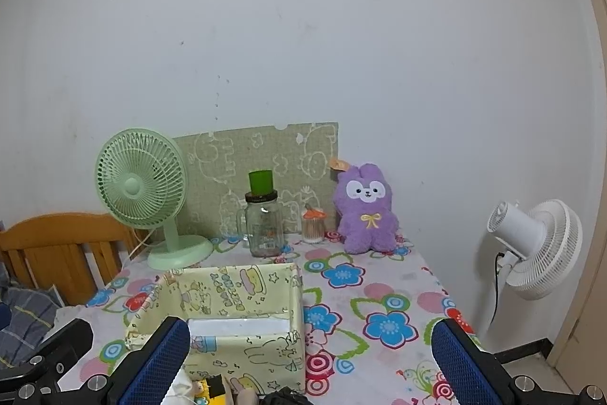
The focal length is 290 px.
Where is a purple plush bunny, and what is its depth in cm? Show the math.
Position in the image: (368, 225)
Edge pixels: (340, 214), (391, 205)
Apparent span = sqrt((391 - 340)^2 + (214 - 205)^2) = 52 px
True span ≈ 12.0 cm
Distance = focal length * true span / apparent span = 290 * 12.0 / 52 = 66.9 cm
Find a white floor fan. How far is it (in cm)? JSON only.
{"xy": [542, 240], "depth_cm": 58.1}
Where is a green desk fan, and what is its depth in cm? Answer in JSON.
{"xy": [140, 165], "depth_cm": 48.6}
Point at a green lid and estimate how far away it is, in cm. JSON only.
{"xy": [260, 180], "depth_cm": 60.3}
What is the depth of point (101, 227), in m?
0.730
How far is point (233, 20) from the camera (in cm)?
56.8
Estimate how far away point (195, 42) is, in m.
0.585
